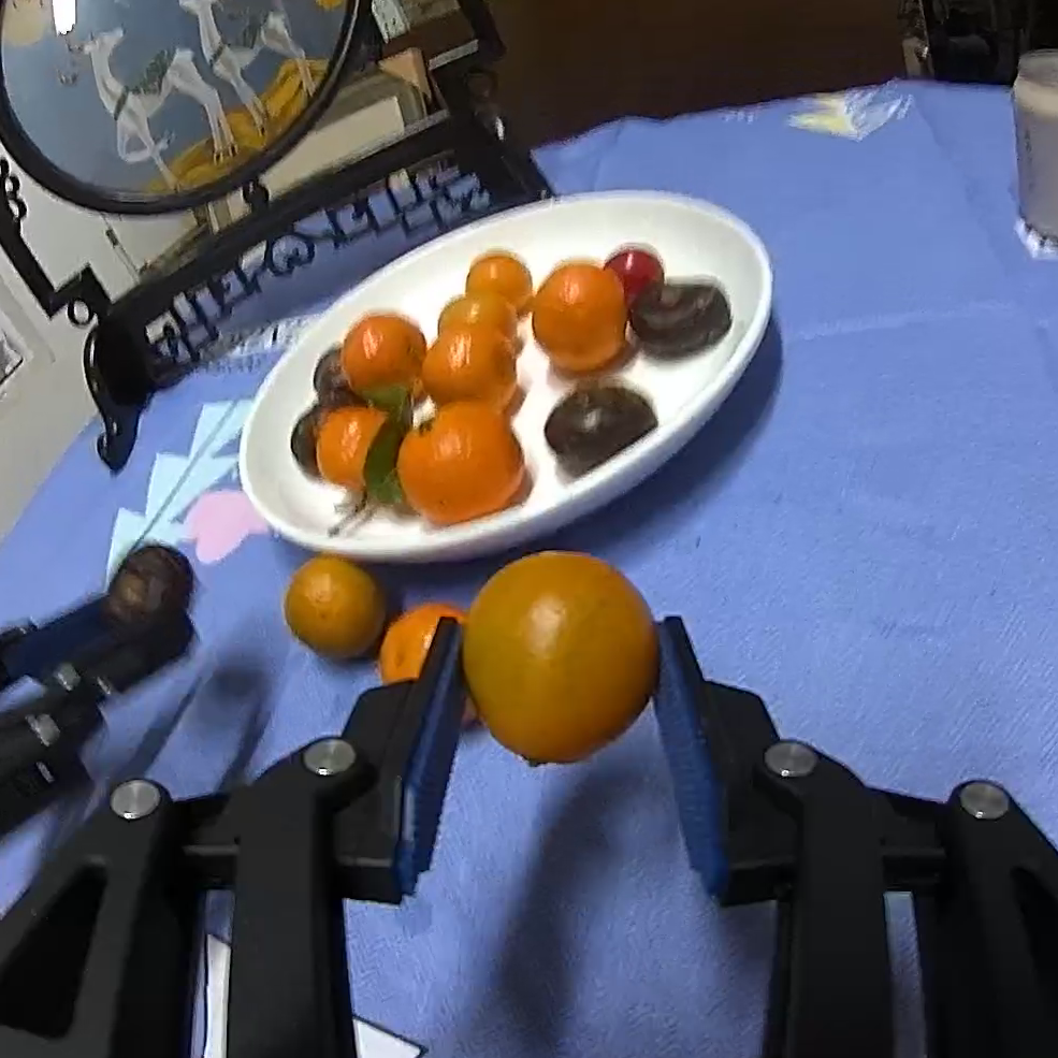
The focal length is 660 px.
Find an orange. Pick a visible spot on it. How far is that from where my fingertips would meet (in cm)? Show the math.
Where the fingertips would meet: pixel (562, 647), depth: about 12.9 cm
Orange: pixel (560, 656), depth: about 10.5 cm
Forward = object depth - fingertip depth = 10.5 - 12.9 = -2.4 cm
Right of the fingertips: about -0.1 cm
Down from the fingertips: about -0.5 cm
Total distance = sqrt(forward^2 + right^2 + down^2) = sqrt((-2.4)^2 + (-0.1)^2 + (-0.5)^2) = 2.5 cm
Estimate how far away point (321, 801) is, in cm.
6.8
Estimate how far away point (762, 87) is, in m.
0.909
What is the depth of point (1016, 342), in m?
0.220
